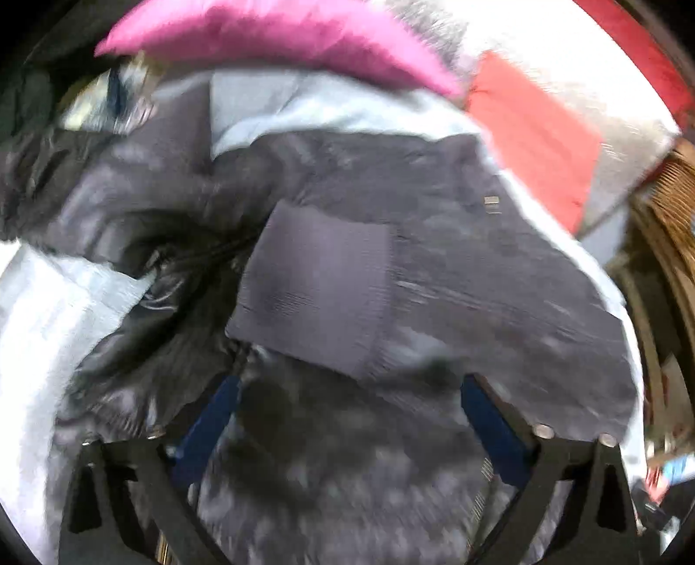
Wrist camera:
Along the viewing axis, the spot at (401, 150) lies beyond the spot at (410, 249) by 6.0 cm.
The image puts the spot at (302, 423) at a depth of 11.4 cm.
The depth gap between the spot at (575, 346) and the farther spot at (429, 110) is 12.2 cm.
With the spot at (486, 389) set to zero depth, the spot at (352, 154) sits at 14.8 cm.
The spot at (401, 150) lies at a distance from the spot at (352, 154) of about 6.0 cm.
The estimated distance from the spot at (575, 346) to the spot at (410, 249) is 21.2 cm.
